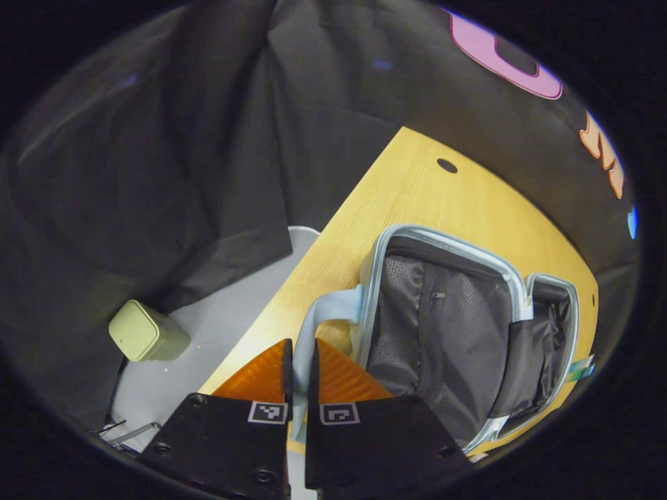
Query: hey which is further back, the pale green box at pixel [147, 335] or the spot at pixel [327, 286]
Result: The pale green box at pixel [147, 335].
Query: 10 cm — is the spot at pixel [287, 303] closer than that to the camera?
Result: No.
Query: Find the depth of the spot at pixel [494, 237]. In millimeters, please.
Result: Approx. 342 mm.
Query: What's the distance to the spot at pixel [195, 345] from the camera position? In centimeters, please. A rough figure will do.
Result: Approx. 76 cm.
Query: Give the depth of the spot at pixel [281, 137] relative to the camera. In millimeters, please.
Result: Approx. 636 mm.
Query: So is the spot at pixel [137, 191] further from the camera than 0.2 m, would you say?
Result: Yes.
